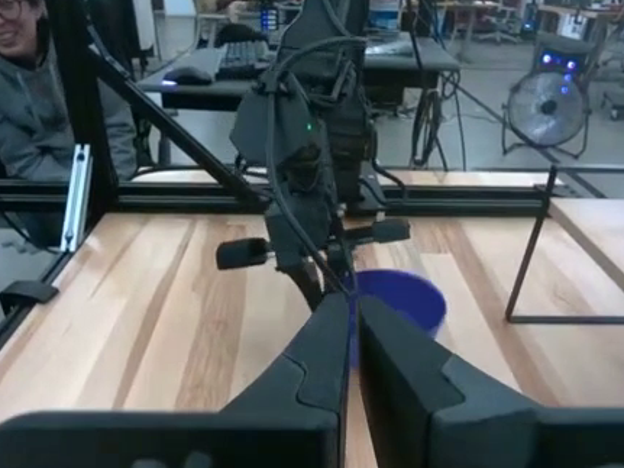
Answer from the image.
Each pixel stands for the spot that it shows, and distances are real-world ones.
**Kindly provide the distance between the spot at pixel (214,313) and the spot at pixel (197,113). Reply in plain English.**
About 0.753 m apart.

**Tell me the distance between the camera and the spot at pixel (197,113). Reply in plain English.**
The camera is 1.125 m from the spot at pixel (197,113).

**the spot at pixel (15,375) vs the spot at pixel (104,280), which is further away
Reply in plain English.**
That's the spot at pixel (104,280).

